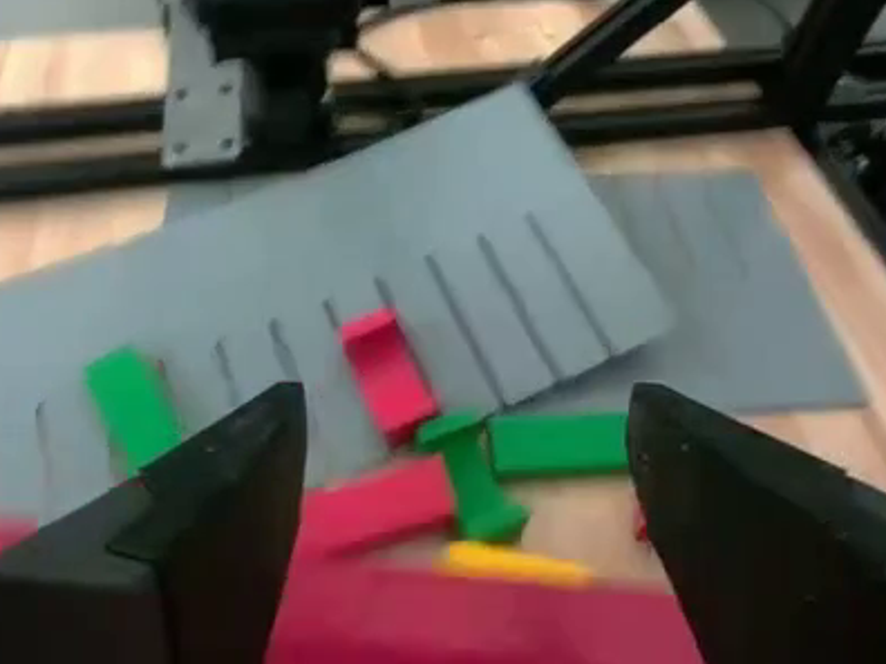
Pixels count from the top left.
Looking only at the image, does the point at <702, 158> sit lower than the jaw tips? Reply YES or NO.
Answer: NO
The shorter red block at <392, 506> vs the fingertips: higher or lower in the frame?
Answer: lower
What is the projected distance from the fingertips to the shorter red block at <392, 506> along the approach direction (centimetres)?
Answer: 18.5
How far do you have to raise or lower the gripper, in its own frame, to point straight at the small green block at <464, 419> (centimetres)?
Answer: 13.2 down
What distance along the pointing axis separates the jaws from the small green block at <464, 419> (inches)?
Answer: 8.9
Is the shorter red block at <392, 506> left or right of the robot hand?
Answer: left
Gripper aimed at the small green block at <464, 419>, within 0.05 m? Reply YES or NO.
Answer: NO
